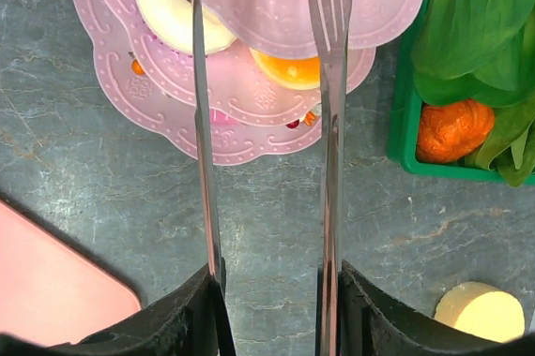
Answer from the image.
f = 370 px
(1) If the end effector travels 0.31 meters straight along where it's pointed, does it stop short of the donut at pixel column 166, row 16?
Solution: no
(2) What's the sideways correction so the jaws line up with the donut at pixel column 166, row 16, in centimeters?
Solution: 6.5 centimeters to the left
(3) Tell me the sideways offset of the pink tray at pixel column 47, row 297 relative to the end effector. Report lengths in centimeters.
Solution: 22.0 centimeters to the left
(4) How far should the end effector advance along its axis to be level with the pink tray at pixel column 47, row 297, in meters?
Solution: 0.086 meters
